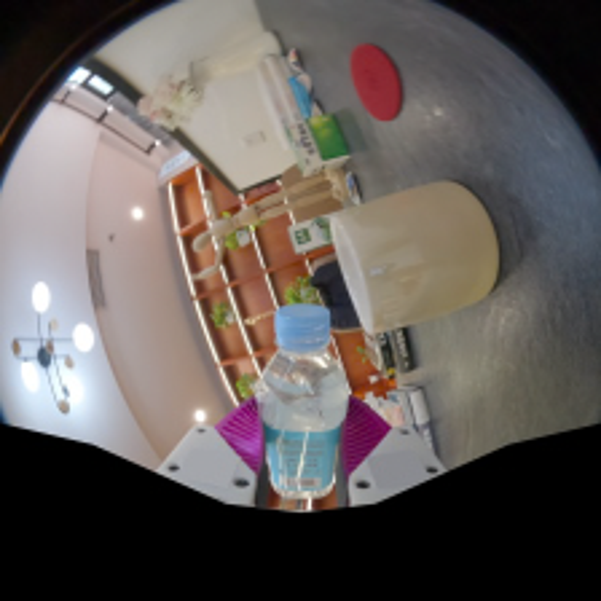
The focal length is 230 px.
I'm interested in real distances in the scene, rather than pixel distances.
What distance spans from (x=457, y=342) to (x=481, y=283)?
0.099 m

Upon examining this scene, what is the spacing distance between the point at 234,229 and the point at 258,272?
2016mm

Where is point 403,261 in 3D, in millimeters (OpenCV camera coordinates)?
(48, -18, 103)

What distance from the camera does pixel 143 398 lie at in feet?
4.714

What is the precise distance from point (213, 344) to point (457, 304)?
8.642 ft

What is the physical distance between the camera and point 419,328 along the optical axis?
0.277 meters

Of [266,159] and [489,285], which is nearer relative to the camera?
[489,285]

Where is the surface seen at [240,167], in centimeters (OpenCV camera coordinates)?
(-32.1, -68.1, 104.7)

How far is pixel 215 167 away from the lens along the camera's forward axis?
0.954 meters

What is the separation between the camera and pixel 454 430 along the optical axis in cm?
20.1

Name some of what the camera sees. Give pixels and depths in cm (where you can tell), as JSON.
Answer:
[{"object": "white table", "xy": [497, 135]}, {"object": "red round disc", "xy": [376, 76]}, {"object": "cream cylindrical container", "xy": [417, 250], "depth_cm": 10.2}, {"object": "pale blue cap", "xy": [304, 328]}]

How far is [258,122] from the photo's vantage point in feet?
2.407

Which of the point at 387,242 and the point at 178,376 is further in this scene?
the point at 178,376

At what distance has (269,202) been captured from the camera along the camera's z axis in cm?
41.3

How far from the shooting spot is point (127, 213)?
1749 mm

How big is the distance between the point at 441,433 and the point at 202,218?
2.926 meters

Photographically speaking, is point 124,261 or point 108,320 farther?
point 124,261

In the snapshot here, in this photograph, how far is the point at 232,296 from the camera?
7.910 ft
